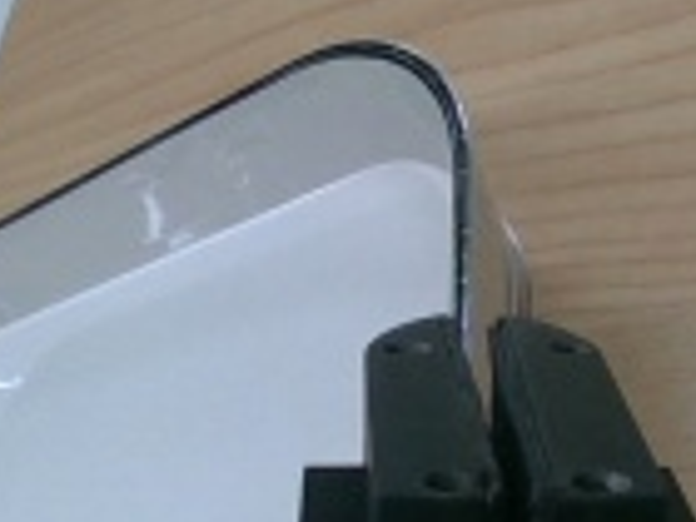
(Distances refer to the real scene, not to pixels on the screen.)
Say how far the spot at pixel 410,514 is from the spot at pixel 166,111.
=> About 19.0 centimeters apart.
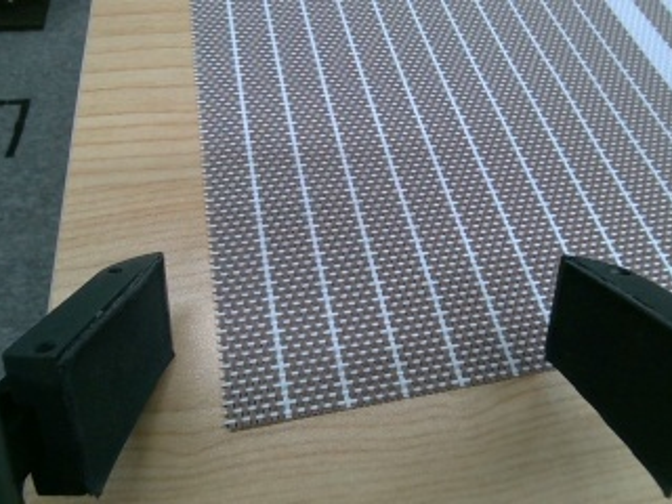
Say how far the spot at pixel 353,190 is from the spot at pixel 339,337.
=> About 4.1 centimeters apart.
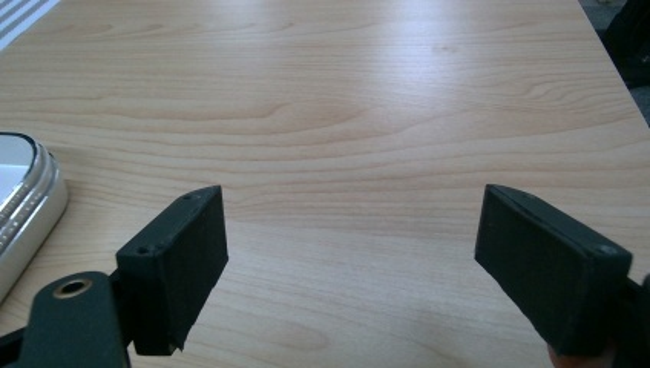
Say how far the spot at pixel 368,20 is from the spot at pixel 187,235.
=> About 24.0 centimeters apart.
